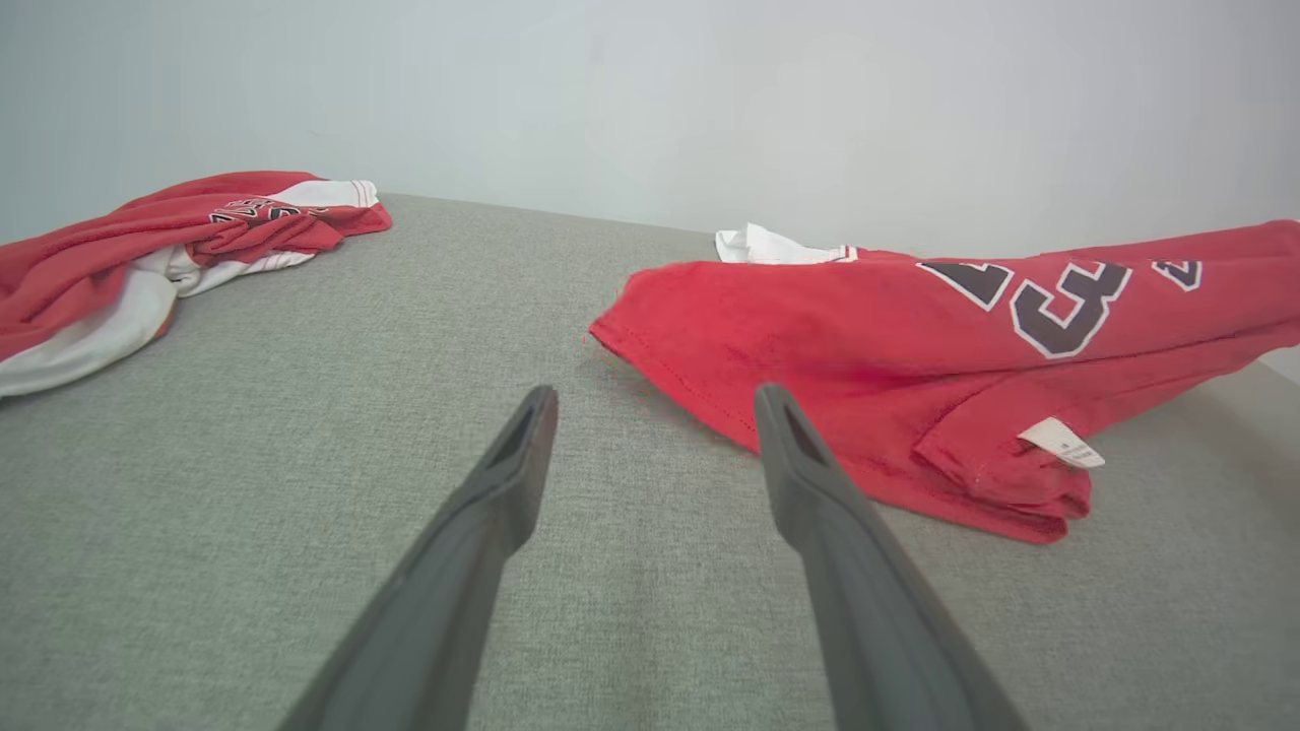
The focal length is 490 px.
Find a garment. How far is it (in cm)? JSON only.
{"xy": [927, 351], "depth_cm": 23.9}
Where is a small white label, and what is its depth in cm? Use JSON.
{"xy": [1049, 433], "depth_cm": 23.0}
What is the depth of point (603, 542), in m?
0.186
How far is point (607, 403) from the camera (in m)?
0.238
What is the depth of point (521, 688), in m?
0.150
